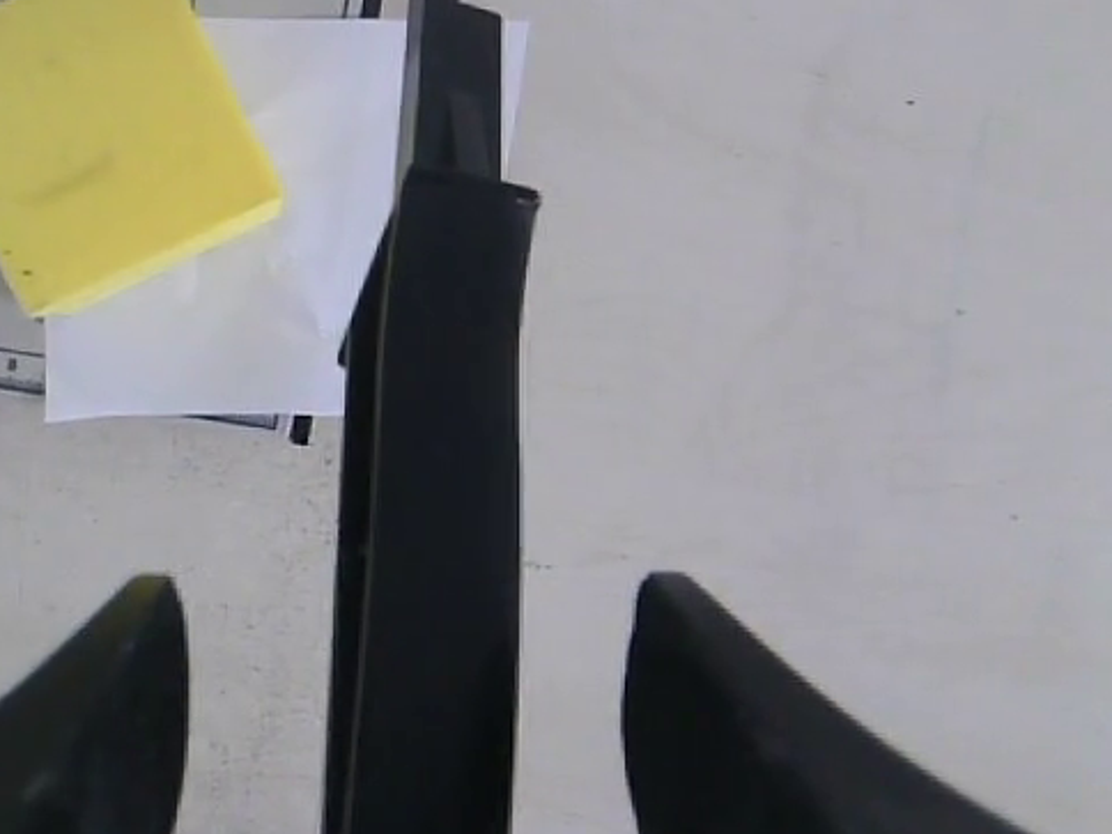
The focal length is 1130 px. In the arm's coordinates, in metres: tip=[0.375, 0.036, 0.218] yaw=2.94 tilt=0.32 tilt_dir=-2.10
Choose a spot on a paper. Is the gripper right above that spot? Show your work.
Paper: pixel (233, 331)
Spot straight below the gripper: (410, 651)
Error right in the picture: about -0.025 m
Error up in the picture: about 0.027 m
Picture right, in the arm's axes = (cos(yaw), sin(yaw)) = (cos(2.94), sin(2.94)) = (-0.980, 0.200)
Picture up, in the arm's axes = (-sin(yaw), cos(yaw)) = (-0.200, -0.980)
Move = error right * picture right + error up * picture up = -0.025 * (-0.980, 0.200) + 0.027 * (-0.200, -0.980) = (0.019, -0.031) m
Goal = tip + move = (0.375, 0.036) + (0.019, -0.031) = (0.394, 0.005) m
Distance to move = sqrt(0.019^2 + (-0.031)^2) = 0.036 m
Lined up (within 0.02 m)? 0.036 >= 0.02, so no
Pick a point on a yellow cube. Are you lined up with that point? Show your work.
Yellow cube: pixel (81, 111)
Spot straight below the gripper: (410, 651)
Error right in the picture: about -0.055 m
Error up in the picture: about 0.074 m
Picture right, in the arm's axes = (cos(yaw), sin(yaw)) = (cos(2.94), sin(2.94)) = (-0.980, 0.200)
Picture up, in the arm's axes = (-sin(yaw), cos(yaw)) = (-0.200, -0.980)
Move = error right * picture right + error up * picture up = -0.055 * (-0.980, 0.200) + 0.074 * (-0.200, -0.980) = (0.039, -0.084) m
Goal = tip + move = (0.375, 0.036) + (0.039, -0.084) = (0.414, -0.048) m
Distance to move = sqrt(0.039^2 + (-0.084)^2) = 0.093 m
Lined up (within 0.02 m)? 0.093 >= 0.02, so no
